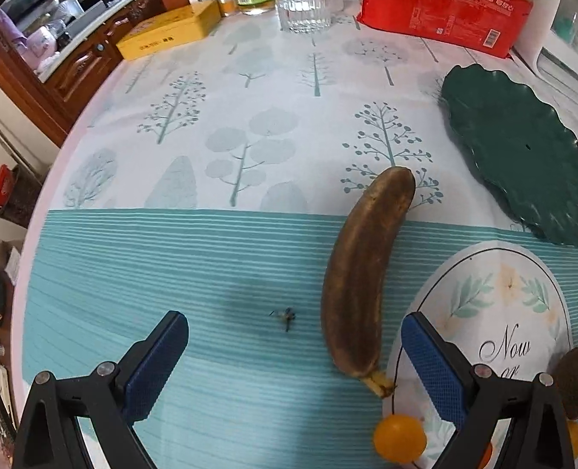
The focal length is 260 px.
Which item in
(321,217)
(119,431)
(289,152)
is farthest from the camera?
(289,152)

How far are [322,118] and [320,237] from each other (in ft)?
0.377

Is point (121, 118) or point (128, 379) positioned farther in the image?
point (121, 118)

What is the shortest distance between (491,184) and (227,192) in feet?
0.754

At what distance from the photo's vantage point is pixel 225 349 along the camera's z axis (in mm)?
158

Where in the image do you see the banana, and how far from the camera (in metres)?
[361, 276], 0.135 metres

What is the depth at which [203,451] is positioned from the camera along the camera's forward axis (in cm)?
13.0

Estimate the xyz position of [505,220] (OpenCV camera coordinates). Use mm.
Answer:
(184, -13, 166)

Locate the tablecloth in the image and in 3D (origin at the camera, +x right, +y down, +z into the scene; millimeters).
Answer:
(208, 251), at (-58, 12, 184)

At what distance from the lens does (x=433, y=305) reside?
0.502ft

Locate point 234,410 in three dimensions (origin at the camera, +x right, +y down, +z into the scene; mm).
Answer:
(-36, 116, 141)

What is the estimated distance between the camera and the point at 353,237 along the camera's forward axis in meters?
0.143

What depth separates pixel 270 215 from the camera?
18.9cm

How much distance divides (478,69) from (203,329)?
39.6 cm

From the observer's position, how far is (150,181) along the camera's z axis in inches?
8.51

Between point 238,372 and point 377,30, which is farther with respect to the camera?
point 377,30

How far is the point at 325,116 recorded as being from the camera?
0.220m

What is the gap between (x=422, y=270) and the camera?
16.3 centimetres

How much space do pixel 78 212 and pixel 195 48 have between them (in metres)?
0.294
